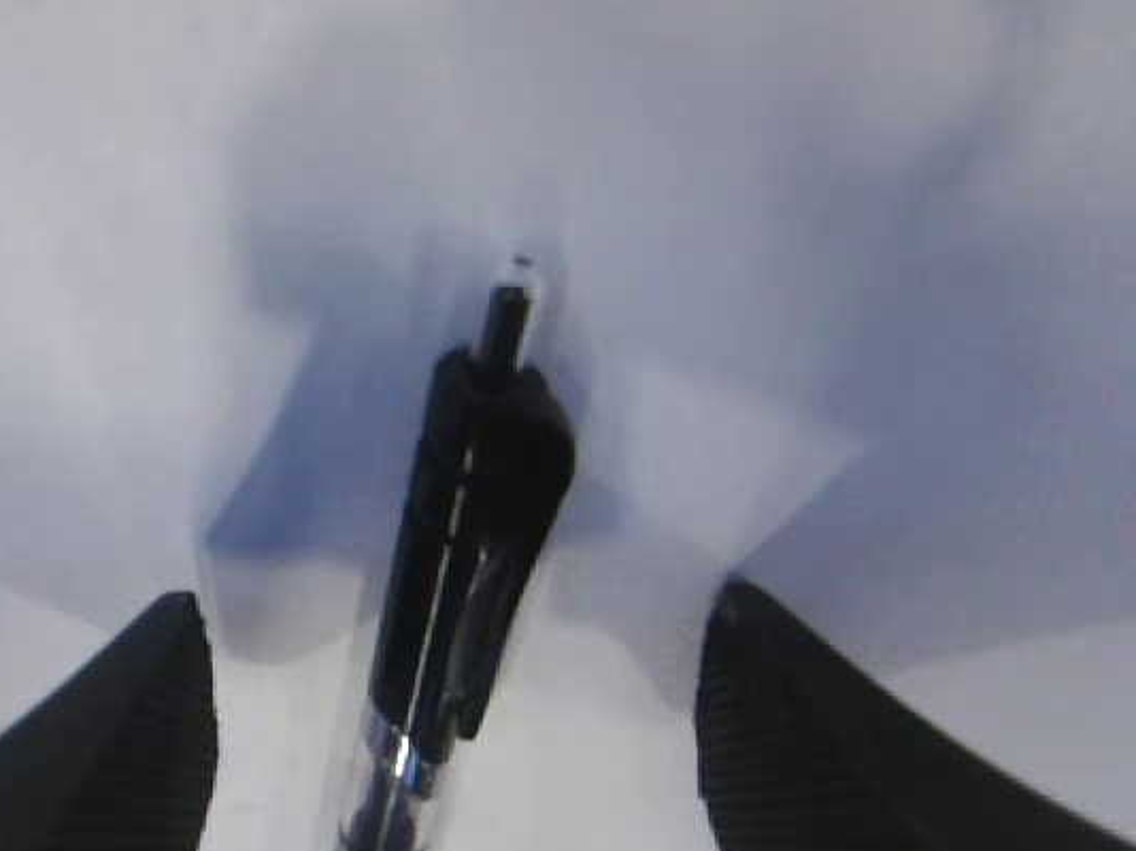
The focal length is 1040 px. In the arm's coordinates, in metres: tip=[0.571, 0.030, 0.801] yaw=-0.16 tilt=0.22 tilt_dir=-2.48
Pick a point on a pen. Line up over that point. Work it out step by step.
Pen: at (452, 607)
Where the gripper would land: (448, 618)
Gap right in the picture ≈ 0.002 m
Gap up in the picture ≈ 0.008 m
Picture right, in the arm's axes = (cos(yaw), sin(yaw)) = (cos(-0.16), sin(-0.16)) = (0.987, -0.159)
Picture up, in the arm's axes = (-sin(yaw), cos(yaw)) = (0.159, 0.987)
Move = gap right * picture right + gap up * picture up = 0.002 * (0.987, -0.159) + 0.008 * (0.159, 0.987) = (0.003, 0.008) m
Target = tip + move = (0.571, 0.030) + (0.003, 0.008) = (0.574, 0.038) m
Distance to move = sqrt(0.003^2 + 0.008^2) = 0.009 m
Lined up before moving (within 0.02 m)? 0.009 < 0.02, so yes
